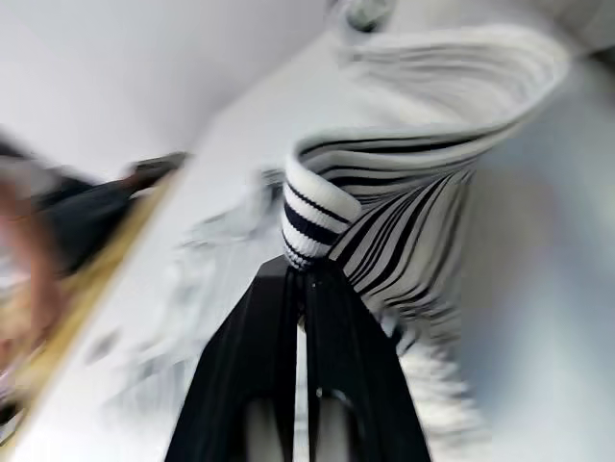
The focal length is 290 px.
Question: How far does the camera sit from the surface at (297, 222)? No need to be exact. Tell me briefly.
Answer: It's roughly 8cm from the lens.

Question: How far is it from the surface at (297, 222) over to the surface at (51, 311)? No need to be exact. Tell me briefly.
Answer: About 77cm, straight-line.

Question: Where along the depth axis is the surface at (61, 311), counting from the camera? No need to be exact. Tell me briefly.
Answer: I'd estimate 62cm.

